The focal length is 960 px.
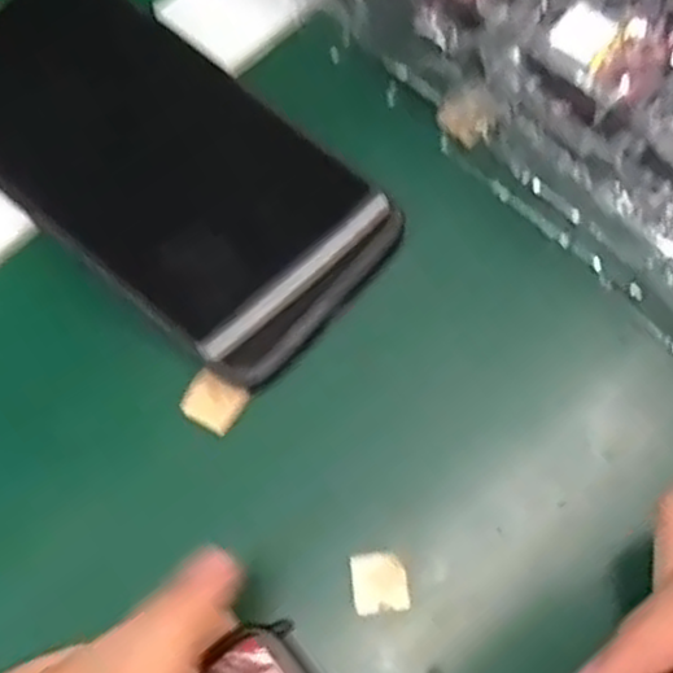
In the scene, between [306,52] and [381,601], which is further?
[306,52]

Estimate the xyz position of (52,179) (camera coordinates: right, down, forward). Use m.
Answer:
(-0.087, -0.049, 0.311)

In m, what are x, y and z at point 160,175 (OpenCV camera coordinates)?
(-0.055, -0.051, 0.309)

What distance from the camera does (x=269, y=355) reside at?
30.0 centimetres

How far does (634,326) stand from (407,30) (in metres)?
0.118

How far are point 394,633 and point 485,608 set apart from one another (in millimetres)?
26

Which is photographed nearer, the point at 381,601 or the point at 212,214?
the point at 381,601

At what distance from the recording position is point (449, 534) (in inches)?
11.04

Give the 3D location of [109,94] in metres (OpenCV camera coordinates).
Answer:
(-0.071, -0.077, 0.311)

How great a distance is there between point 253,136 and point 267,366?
7.4cm

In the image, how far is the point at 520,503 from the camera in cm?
28.1

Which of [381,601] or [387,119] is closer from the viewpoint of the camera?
[381,601]

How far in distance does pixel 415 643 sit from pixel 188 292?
0.124 metres

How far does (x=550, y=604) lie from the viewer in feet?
0.878

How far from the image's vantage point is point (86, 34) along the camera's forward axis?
1.040 feet

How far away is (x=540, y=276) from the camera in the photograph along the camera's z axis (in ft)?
0.969

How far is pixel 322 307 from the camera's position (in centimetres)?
30.5

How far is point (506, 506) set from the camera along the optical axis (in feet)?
0.923

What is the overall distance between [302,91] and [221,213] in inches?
2.15

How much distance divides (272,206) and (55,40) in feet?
0.294

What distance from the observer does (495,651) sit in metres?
0.267
